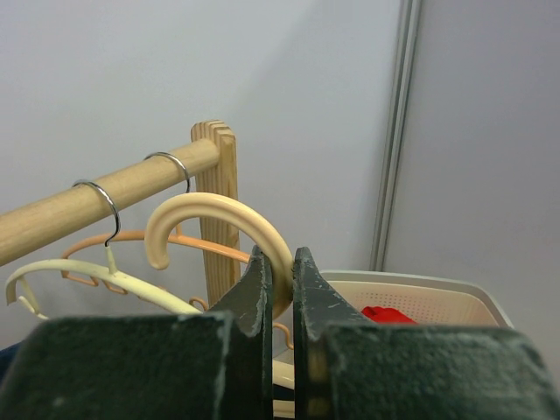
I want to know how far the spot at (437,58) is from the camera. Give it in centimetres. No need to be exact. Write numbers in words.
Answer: Sixty-six centimetres
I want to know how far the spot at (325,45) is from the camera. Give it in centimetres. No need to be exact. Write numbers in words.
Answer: Fifty-nine centimetres
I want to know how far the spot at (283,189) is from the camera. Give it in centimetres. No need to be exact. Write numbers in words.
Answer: Sixty-six centimetres
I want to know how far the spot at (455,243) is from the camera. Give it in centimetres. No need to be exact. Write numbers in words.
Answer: Seventy-four centimetres
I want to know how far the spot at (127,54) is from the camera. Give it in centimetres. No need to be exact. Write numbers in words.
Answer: Forty-two centimetres
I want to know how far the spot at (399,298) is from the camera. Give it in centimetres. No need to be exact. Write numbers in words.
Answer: Seventy-four centimetres
